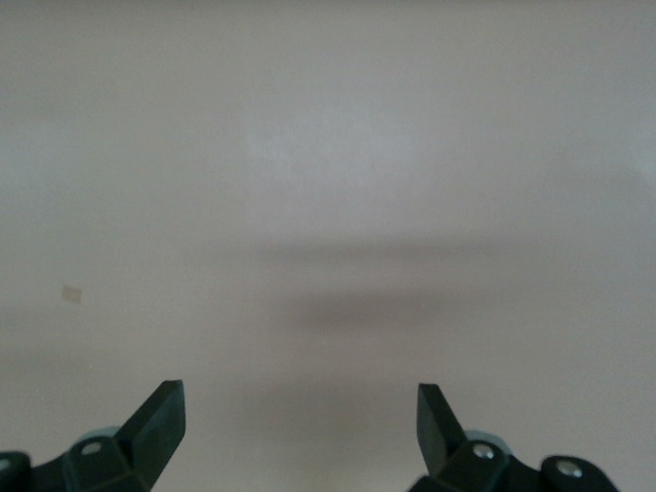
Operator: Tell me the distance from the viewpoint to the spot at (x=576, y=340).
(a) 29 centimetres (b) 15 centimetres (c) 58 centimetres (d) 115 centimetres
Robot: (c)
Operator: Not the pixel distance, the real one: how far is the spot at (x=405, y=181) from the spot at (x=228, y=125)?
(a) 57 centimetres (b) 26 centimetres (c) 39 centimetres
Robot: (b)
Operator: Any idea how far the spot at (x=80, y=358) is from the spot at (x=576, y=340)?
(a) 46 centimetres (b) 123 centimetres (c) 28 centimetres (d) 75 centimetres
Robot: (d)
